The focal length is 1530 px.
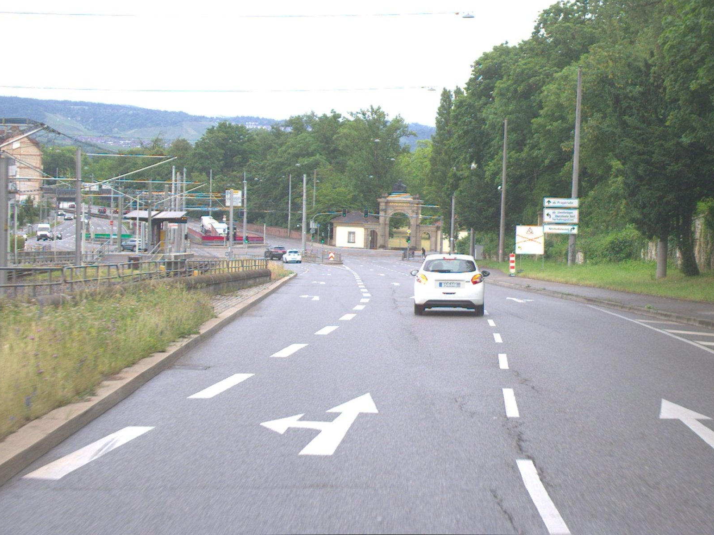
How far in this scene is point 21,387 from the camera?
12469 mm

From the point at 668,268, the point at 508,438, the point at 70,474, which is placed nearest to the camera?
the point at 70,474

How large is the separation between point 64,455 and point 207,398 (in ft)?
15.8

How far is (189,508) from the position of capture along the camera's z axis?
9222mm

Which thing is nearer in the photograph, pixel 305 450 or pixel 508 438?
pixel 305 450

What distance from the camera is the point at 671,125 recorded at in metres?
57.3

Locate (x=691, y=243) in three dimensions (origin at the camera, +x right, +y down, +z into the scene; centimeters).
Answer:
(1267, -92, 5777)

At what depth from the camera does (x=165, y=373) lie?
17999 millimetres

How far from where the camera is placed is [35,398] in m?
12.6

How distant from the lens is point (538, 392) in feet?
56.8

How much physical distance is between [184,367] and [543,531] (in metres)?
11.9

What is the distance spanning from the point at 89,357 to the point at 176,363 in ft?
16.1

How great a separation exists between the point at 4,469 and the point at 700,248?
49.9 m

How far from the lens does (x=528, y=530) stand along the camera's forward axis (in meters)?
8.63

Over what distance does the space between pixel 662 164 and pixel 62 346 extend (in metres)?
40.7

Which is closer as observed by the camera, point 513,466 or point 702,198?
point 513,466

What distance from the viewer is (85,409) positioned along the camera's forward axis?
13872 millimetres

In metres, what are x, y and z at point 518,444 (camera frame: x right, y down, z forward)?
(1.32, 1.44, 12.48)

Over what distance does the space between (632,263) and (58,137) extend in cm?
3979

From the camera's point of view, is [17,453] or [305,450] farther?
[305,450]

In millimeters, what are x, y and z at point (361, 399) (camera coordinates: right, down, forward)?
(50, 1397, 16270)

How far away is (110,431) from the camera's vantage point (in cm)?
1322

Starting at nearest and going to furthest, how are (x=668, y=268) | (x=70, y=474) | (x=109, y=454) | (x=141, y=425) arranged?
(x=70, y=474), (x=109, y=454), (x=141, y=425), (x=668, y=268)
